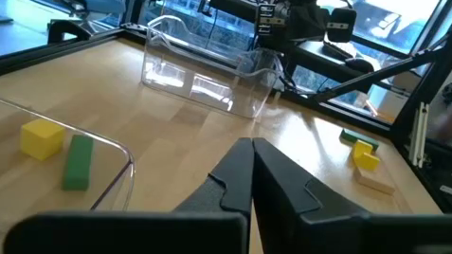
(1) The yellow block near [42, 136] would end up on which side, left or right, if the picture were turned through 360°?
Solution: left
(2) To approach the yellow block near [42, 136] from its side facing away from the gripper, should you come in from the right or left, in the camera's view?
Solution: left
